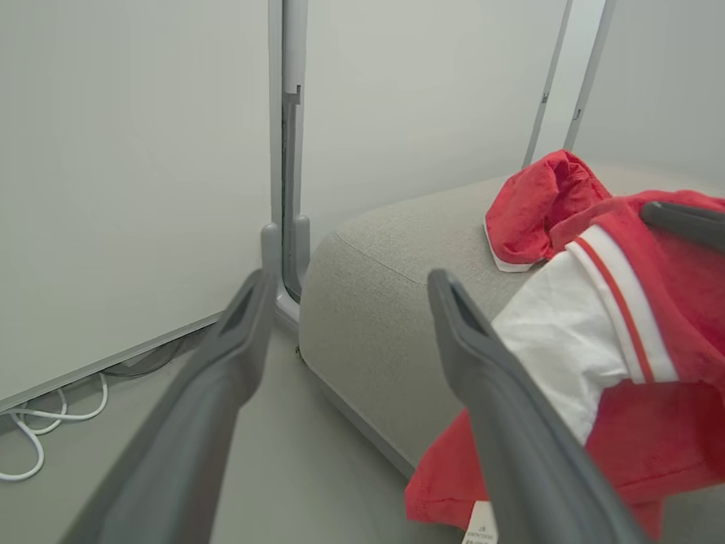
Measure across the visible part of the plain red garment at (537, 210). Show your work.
Physical size ≈ 13.9 cm
Edges: (492, 255), (585, 163)
Size in pixels = √((585 - 492)² + (255 - 163)²) = 131 px
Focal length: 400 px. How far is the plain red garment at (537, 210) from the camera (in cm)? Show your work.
Depth = focal length × physical size / size in pixels = 400 × 13.9 / 131 = 42.4 cm
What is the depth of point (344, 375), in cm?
54.6
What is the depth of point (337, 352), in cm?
54.9
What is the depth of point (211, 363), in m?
0.076
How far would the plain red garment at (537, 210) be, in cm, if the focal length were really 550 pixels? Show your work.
Depth = focal length × physical size / size in pixels = 550 × 13.9 / 131 = 58.4 cm
